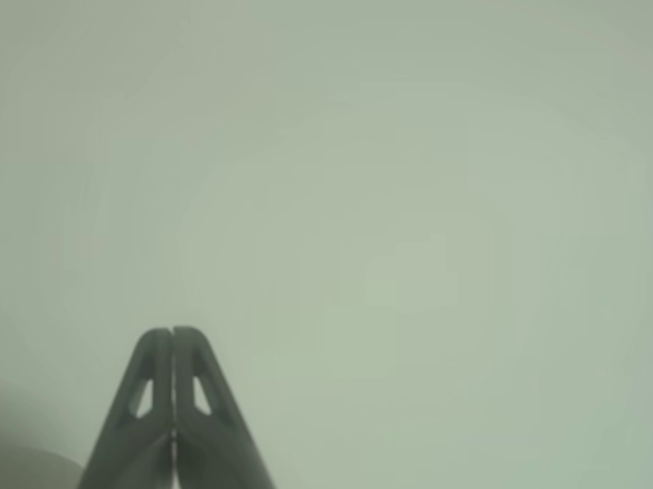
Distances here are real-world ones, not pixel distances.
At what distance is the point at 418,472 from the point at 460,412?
14.1 cm

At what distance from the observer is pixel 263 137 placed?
70.3cm

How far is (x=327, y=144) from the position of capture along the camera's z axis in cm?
72.2

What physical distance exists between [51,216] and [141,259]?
13.7 centimetres

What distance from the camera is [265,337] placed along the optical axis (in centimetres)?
82.3

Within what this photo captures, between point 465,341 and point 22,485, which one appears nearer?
point 22,485

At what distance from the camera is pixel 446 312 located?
854mm

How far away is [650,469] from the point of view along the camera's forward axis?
1038 millimetres

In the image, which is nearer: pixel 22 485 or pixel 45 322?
pixel 22 485

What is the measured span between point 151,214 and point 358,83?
30.4 centimetres

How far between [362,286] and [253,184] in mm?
219

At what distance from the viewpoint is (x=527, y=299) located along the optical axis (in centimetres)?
86.9

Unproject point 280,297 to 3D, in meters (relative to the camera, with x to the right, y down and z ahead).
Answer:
(-0.066, 0.076, 0.800)

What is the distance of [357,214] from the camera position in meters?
0.768

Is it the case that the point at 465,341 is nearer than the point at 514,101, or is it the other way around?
the point at 514,101

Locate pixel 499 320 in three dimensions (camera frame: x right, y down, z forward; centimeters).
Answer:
(24.5, 11.4, 87.5)

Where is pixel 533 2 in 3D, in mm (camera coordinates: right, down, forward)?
(223, -267, 704)

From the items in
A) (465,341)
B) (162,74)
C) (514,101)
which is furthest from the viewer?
(465,341)

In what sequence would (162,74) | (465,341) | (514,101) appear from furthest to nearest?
(465,341)
(514,101)
(162,74)

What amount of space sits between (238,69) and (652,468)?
95.4 centimetres

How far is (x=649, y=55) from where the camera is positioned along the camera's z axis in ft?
2.489

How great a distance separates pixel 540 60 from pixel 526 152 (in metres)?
0.108

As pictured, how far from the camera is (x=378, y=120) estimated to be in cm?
72.2
